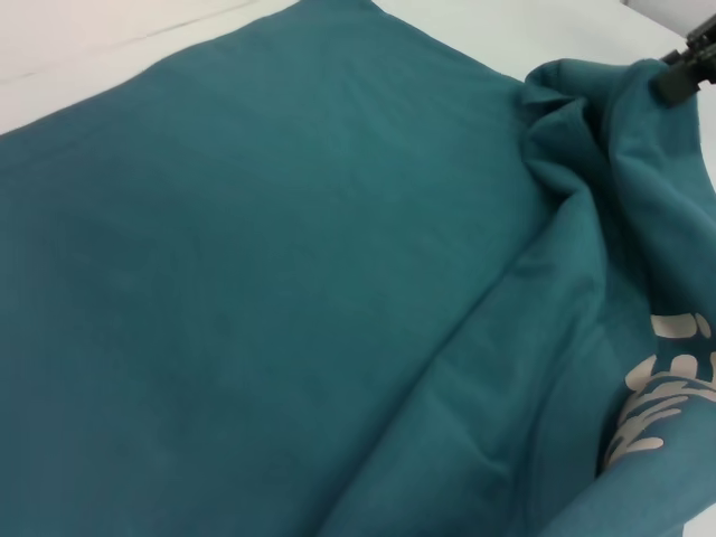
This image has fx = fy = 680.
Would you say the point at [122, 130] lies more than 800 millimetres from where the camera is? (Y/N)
N

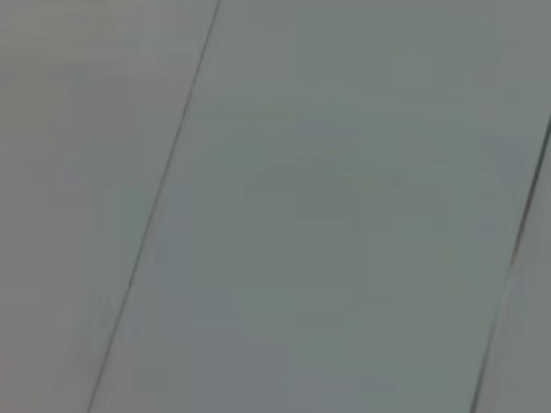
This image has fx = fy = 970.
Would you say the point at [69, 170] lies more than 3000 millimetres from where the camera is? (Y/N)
N

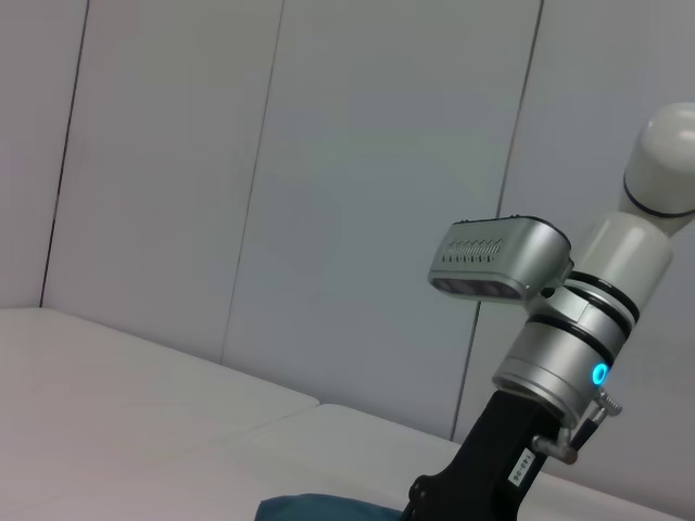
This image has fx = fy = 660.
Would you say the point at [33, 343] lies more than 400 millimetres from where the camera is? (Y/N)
Y

